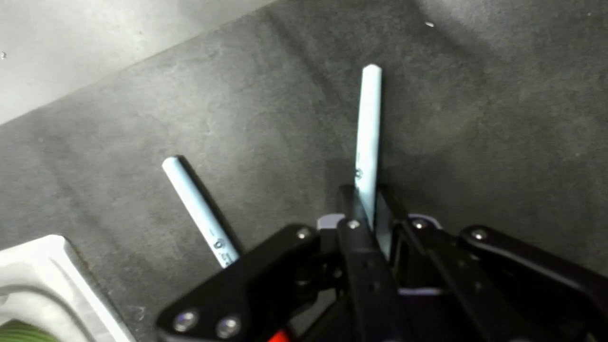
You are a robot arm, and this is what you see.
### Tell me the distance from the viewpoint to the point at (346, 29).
I'd estimate 6.2 inches.

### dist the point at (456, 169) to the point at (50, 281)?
Around 9.5 inches.

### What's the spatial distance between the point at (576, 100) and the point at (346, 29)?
4.4 inches or so.

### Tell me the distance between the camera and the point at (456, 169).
I'd say 6.8 inches.

